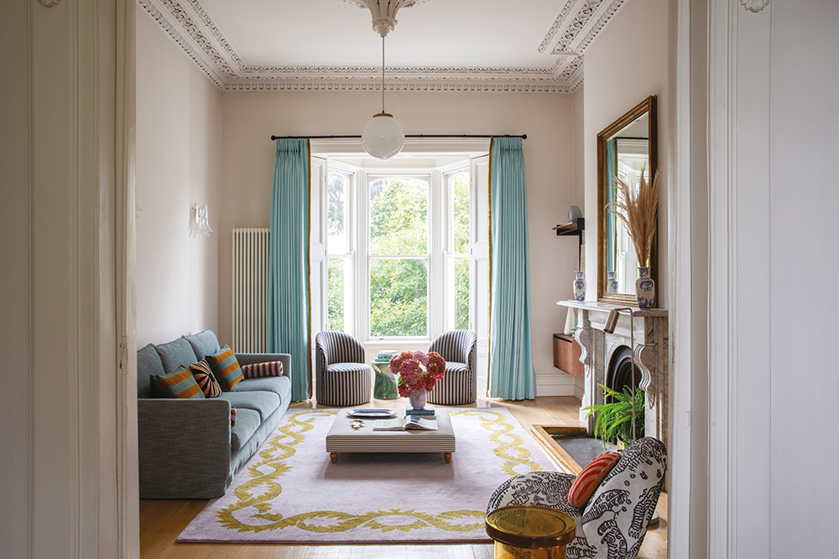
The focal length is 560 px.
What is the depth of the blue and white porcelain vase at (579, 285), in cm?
482.0
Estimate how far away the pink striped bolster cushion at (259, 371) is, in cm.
505.5
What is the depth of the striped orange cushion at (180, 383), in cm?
347.9
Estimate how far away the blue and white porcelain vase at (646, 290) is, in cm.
342.0
